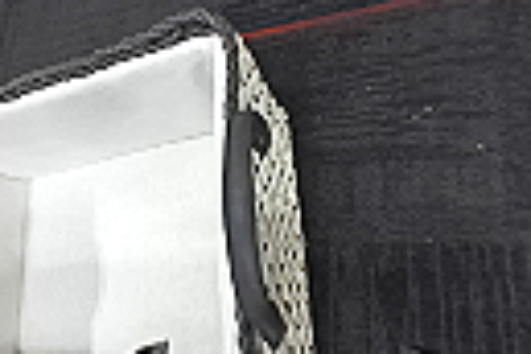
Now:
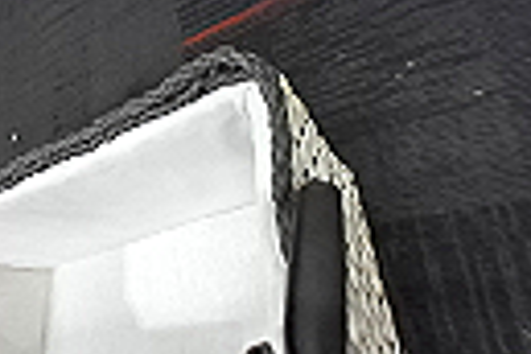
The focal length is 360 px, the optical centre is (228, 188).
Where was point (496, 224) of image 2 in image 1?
[473, 261]
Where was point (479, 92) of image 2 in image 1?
[481, 146]
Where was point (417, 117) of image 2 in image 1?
[425, 156]
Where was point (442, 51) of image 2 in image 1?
[457, 104]
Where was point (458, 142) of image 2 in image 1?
[455, 185]
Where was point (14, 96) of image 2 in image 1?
[38, 50]
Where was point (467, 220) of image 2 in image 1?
[449, 253]
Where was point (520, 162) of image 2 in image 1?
[502, 213]
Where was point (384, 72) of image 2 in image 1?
[404, 110]
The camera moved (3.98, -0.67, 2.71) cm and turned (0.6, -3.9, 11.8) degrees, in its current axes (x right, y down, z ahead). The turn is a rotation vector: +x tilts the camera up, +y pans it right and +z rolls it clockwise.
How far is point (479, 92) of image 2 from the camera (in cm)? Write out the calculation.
Match in image 1: (481, 146)
Lens distortion: small
Corrected for the turn = (481, 146) rotated by (-0.6, 3.9, -11.8) degrees = (504, 92)
Parallax in x = 504 − 479 = 25 px
Pixels from centre = 504 − 228 = 276 px
Depth = (focal length × move right − pixels from centre × move ahead) ÷ parallax = (360 × 3.98 − 276 × 2.71) ÷ 25 = (1432.8 − 747.96) ÷ 25 = 684.84 ÷ 25 = 27.4 cm
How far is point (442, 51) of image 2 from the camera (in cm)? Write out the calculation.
Match in image 1: (457, 104)
Lens distortion: small
Corrected for the turn = (457, 104) rotated by (-0.6, 3.9, -11.8) degrees = (469, 55)
Parallax in x = 469 − 442 = 27 px
Pixels from centre = 469 − 228 = 241 px
Depth = (focal length × move right − pixels from centre × move ahead) ÷ parallax = (360 × 3.98 − 241 × 2.71) ÷ 27 = (1432.8 − 653.11) ÷ 27 = 779.69 ÷ 27 = 28.9 cm
